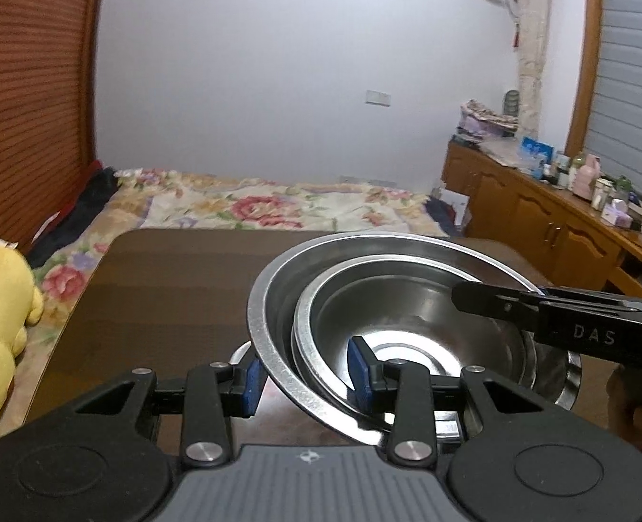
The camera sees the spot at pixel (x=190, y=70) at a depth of 1.7 m.
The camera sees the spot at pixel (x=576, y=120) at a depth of 1.5 m.
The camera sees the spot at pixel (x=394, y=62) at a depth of 1.9 m.
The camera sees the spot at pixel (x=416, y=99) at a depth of 2.0 m.
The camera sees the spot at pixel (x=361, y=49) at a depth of 1.8 m.
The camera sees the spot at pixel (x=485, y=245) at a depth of 0.6 m.
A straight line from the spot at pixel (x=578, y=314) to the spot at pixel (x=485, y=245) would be 0.5 m long.
